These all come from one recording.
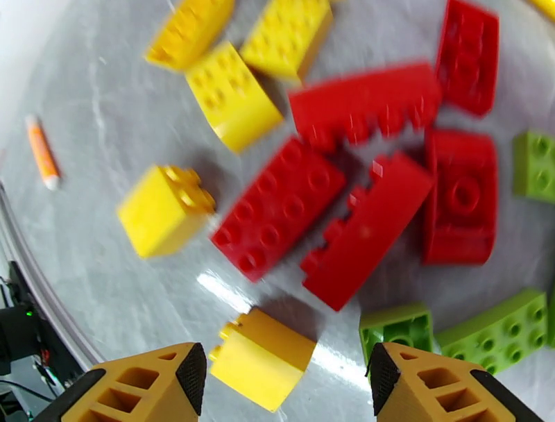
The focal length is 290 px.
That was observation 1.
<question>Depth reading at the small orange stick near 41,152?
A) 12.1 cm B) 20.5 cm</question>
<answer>B)</answer>
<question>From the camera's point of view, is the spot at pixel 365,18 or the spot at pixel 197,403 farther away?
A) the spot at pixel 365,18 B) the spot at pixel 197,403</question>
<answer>A)</answer>
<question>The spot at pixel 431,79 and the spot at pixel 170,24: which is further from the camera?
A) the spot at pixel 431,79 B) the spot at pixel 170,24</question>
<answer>B)</answer>
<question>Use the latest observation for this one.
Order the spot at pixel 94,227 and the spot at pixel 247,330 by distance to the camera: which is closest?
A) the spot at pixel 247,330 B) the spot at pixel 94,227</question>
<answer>A)</answer>
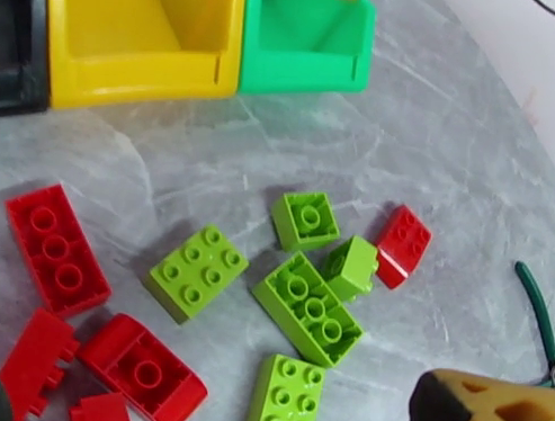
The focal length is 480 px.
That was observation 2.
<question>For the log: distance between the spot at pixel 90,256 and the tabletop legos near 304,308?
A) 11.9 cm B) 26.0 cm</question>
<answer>A)</answer>
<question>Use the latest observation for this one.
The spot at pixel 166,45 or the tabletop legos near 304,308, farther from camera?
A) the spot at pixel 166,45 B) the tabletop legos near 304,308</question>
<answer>A)</answer>
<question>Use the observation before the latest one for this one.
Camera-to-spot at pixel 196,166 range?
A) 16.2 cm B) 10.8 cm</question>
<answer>A)</answer>
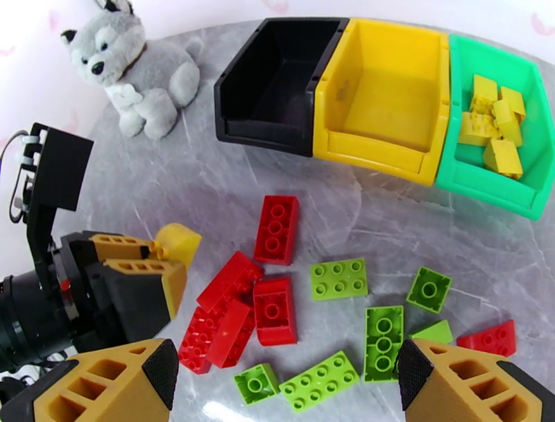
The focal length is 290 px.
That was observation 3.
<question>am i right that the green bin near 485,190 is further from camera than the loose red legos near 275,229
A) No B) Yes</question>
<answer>A)</answer>
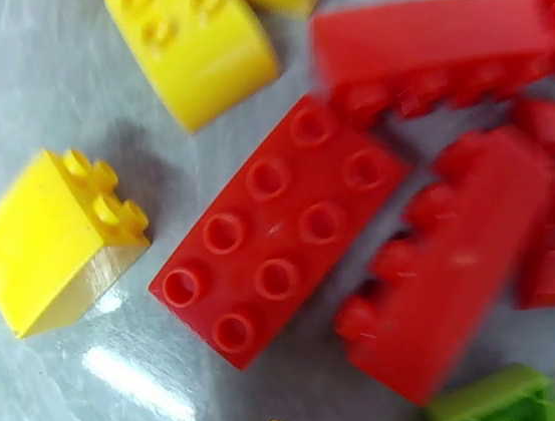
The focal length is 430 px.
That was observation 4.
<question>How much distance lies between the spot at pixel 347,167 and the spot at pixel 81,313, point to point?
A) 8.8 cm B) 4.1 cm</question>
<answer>A)</answer>
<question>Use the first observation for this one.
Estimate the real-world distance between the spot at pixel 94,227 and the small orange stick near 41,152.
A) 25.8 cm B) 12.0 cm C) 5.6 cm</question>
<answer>B)</answer>
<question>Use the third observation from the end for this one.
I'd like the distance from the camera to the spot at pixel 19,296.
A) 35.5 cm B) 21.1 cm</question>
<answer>B)</answer>
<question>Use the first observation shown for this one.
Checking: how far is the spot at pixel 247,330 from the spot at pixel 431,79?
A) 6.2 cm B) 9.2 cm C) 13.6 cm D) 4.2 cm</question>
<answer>C)</answer>
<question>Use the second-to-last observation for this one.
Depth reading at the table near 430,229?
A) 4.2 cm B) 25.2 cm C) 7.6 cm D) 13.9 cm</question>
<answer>B)</answer>
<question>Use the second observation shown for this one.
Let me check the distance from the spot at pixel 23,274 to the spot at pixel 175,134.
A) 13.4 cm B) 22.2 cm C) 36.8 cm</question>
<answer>A)</answer>
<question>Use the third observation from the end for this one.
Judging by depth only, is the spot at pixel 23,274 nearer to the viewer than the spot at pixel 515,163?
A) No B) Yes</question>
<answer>B)</answer>
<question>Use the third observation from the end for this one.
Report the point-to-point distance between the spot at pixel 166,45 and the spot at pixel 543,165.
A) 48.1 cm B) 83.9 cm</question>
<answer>A)</answer>
